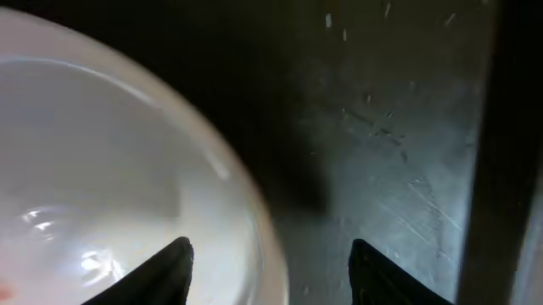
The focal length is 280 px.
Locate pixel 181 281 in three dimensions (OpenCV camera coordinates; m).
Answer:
(-0.027, 0.041, 0.086)

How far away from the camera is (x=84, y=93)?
11.2 centimetres

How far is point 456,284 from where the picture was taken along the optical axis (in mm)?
117

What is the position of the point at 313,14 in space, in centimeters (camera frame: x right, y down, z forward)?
(1.5, -4.6, 9.2)

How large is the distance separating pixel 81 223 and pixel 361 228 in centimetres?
12.8

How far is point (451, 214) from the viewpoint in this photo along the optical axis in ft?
0.355

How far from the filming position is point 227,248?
0.126 meters

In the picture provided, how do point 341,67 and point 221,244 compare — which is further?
point 221,244

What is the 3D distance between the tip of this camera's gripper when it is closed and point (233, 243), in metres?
0.034

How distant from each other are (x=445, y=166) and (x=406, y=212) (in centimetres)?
2.3

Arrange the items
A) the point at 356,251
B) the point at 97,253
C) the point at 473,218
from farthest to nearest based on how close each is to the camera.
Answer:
the point at 97,253, the point at 473,218, the point at 356,251

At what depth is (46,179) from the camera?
124 millimetres

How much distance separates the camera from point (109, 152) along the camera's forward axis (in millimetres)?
119

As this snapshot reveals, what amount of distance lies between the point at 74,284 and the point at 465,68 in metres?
0.193

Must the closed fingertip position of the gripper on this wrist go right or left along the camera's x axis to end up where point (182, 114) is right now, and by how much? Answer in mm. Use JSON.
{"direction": "left", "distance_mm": 34}

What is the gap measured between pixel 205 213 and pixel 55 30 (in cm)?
9.1

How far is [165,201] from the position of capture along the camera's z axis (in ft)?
0.402

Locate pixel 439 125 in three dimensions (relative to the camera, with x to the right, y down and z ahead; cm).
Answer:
(6.2, -0.9, 9.9)

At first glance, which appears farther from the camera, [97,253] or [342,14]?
[97,253]

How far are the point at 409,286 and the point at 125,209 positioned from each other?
11.8cm

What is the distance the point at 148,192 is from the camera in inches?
4.81

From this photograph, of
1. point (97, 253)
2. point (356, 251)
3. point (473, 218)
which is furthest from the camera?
point (97, 253)

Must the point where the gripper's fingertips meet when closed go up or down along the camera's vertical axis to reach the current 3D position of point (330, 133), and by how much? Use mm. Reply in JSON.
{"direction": "up", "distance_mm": 42}

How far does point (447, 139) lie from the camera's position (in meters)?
0.100

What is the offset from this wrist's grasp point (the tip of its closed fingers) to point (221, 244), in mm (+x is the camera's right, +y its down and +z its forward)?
(-21, 8, 30)

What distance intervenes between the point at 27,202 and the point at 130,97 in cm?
7.5

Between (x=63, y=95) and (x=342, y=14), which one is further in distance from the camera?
(x=63, y=95)
